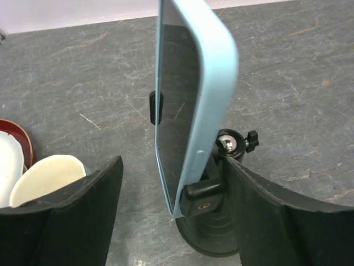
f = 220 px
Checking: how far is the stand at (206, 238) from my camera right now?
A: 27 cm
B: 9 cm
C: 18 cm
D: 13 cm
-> A
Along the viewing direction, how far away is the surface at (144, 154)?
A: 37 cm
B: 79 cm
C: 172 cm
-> A
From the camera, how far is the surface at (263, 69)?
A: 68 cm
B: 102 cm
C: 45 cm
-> C
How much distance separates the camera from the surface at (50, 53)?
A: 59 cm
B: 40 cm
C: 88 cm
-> A
